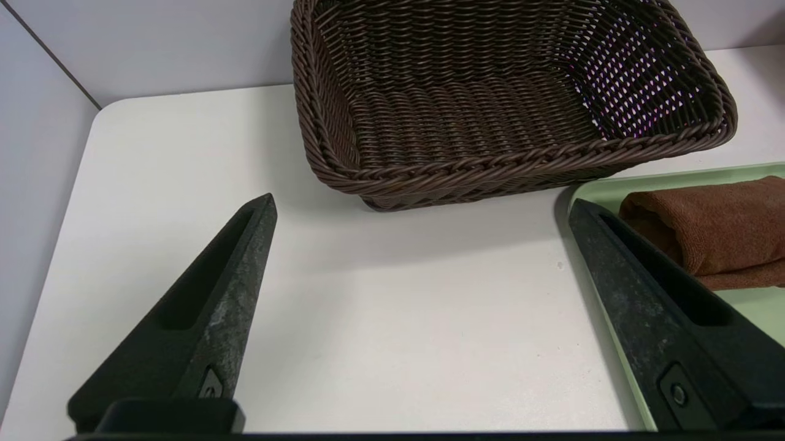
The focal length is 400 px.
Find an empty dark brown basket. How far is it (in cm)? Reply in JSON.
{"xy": [490, 97], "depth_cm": 38.7}
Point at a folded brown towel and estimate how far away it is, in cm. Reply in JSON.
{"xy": [717, 227], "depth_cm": 26.5}
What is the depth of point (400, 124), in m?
0.371
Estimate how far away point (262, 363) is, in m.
0.281
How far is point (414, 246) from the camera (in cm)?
32.4
